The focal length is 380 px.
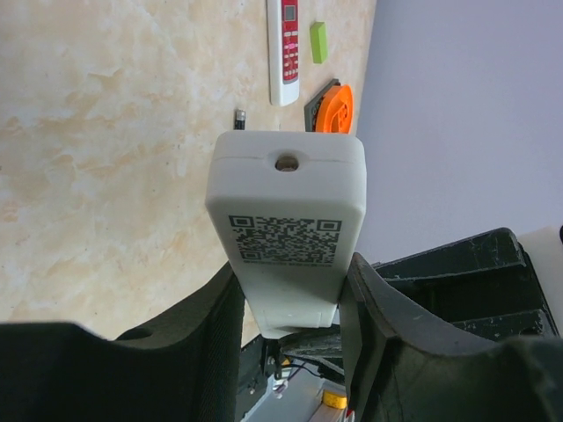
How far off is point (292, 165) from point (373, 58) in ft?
2.857

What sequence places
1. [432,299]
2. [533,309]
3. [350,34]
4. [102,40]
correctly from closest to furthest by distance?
[533,309]
[432,299]
[102,40]
[350,34]

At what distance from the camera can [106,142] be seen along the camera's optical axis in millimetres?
268

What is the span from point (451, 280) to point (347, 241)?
134 mm

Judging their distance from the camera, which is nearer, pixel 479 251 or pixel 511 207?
pixel 479 251

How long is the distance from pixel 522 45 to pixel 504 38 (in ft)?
0.125

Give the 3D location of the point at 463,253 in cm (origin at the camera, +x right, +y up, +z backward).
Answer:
(9.6, -2.3, -19.7)

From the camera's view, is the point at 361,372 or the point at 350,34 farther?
the point at 350,34

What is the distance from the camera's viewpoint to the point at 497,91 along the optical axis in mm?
757

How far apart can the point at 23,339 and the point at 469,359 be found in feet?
0.148

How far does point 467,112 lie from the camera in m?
0.785

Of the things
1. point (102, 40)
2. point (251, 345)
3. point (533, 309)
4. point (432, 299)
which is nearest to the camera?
point (533, 309)

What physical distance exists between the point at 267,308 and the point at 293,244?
0.178 feet

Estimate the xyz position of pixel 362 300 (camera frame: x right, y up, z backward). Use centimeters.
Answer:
(2.1, -2.3, -9.6)

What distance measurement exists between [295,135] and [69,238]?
0.226 meters

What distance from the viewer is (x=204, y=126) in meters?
0.362

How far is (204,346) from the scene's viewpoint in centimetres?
7.9

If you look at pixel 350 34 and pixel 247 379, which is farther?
pixel 350 34

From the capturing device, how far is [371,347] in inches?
3.17

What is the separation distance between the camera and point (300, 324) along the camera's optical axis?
162 mm

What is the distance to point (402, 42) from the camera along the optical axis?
83.0cm

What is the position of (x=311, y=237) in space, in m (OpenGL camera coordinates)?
(0.008, -0.007, -0.093)

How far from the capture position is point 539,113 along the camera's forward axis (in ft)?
2.389
